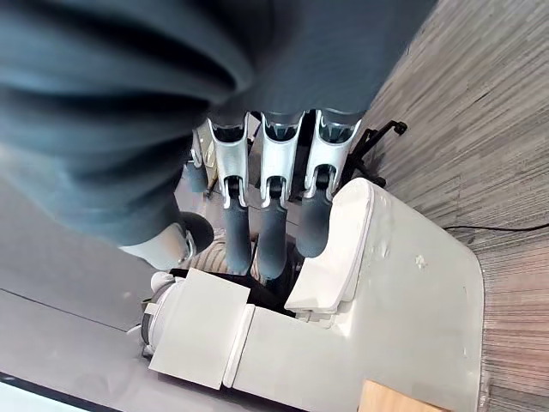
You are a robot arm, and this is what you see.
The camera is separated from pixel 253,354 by 511 millimetres.
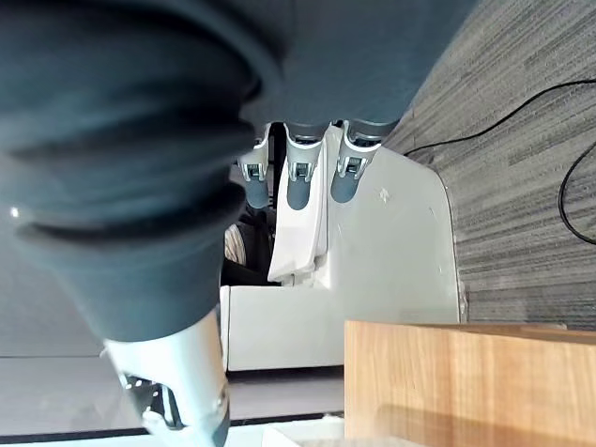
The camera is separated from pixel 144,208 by 50 millimetres.
